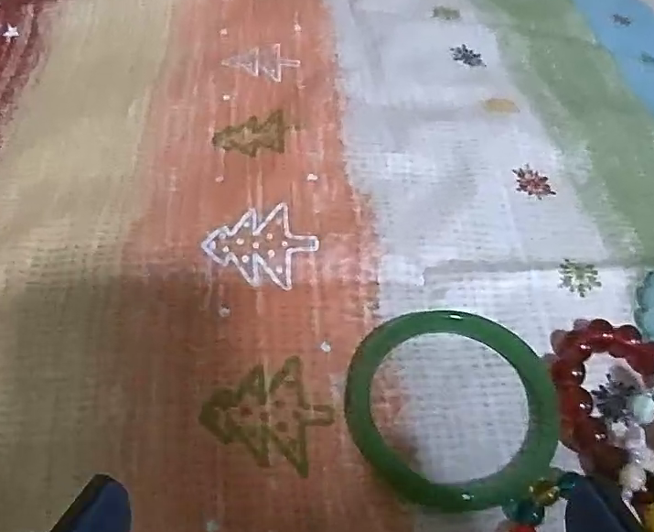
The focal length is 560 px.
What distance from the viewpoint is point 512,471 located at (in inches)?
6.60

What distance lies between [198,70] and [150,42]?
0.05 m

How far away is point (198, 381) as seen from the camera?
177mm

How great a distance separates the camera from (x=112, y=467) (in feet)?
0.51

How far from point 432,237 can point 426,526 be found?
0.12m

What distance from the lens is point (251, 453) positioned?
0.16 m

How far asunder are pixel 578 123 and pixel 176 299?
248 millimetres

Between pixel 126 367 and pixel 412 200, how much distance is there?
135mm

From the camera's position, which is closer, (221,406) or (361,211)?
(221,406)

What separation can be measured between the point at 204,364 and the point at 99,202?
91 millimetres

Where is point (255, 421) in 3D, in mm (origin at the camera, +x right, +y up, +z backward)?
(-23, -48, -170)

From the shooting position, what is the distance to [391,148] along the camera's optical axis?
0.26 m

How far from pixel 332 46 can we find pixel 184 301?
0.19m

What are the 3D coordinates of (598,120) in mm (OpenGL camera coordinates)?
(165, 93, -310)

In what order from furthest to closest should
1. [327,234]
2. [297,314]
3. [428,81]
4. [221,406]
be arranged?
[428,81], [327,234], [297,314], [221,406]

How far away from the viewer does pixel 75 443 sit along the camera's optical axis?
15.8 cm

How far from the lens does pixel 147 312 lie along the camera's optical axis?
0.628 ft

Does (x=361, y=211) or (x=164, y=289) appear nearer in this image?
(x=164, y=289)

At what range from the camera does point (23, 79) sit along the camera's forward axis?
10.97 inches

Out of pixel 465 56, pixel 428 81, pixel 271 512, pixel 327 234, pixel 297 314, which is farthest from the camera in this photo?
pixel 465 56

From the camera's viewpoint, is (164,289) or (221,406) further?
(164,289)

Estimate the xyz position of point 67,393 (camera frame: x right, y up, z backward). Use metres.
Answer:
(-0.086, -0.040, -0.169)

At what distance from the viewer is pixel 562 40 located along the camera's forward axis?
0.37m
